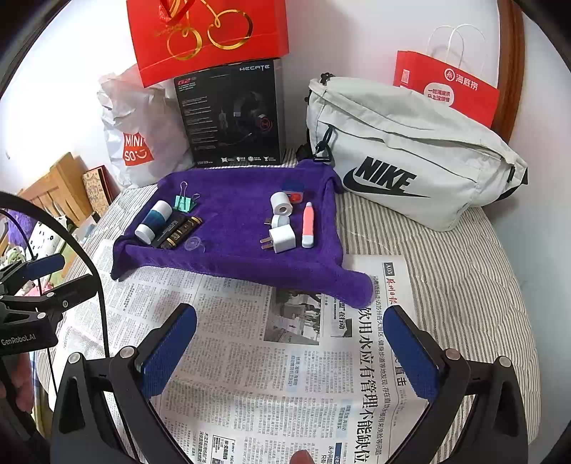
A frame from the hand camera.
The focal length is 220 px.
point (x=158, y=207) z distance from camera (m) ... 0.329
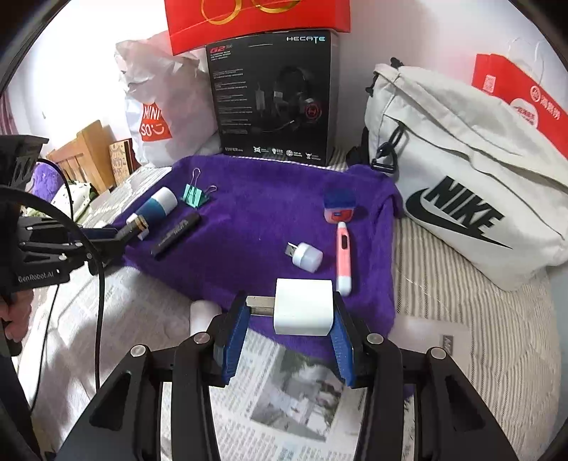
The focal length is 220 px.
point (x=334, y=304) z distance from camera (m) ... 0.101
